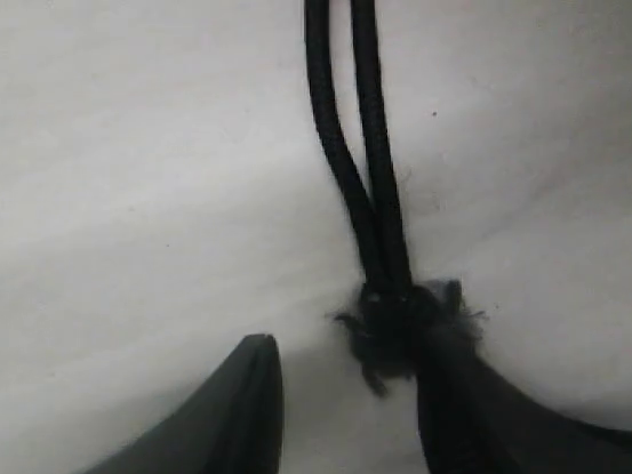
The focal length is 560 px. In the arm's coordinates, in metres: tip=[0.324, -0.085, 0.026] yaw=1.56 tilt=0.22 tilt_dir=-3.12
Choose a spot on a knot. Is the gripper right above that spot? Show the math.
Knot: pixel (392, 326)
Going straight down, the gripper lands at: (351, 332)
Offset right in the picture: about 0.012 m
Offset up in the picture: about 0.002 m
Picture right, in the arm's axes = (cos(yaw), sin(yaw)) = (cos(1.56), sin(1.56)) = (0.011, 1.000)
Picture up, in the arm's axes = (-sin(yaw), cos(yaw)) = (-1.000, 0.011)
Move = offset right * picture right + offset up * picture up = 0.012 * (0.011, 1.000) + 0.002 * (-1.000, 0.011) = (-0.002, 0.012) m
Target = tip + move = (0.324, -0.085) + (-0.002, 0.012) = (0.322, -0.073) m
Length of the move = sqrt((-0.002)^2 + 0.012^2) = 0.012 m
Lined up (within 0.02 m)? 0.012 < 0.02, so yes
